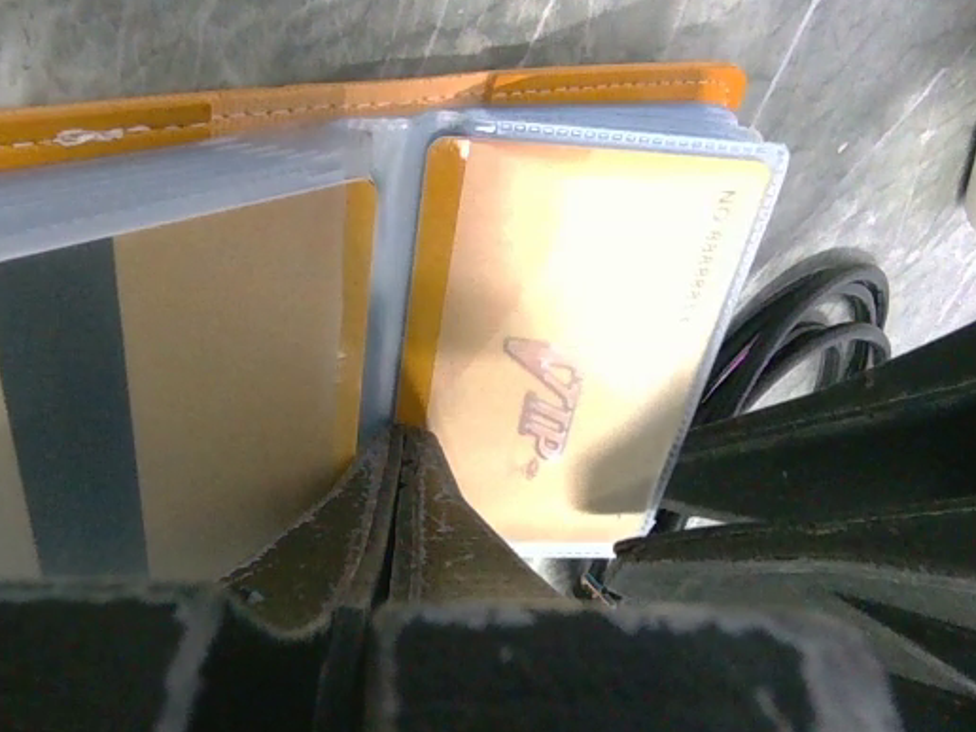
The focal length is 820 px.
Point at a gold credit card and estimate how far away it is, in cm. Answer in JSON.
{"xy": [579, 243], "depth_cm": 12.8}
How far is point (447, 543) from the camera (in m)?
0.090
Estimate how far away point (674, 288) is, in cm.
13.5
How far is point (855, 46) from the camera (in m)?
0.190
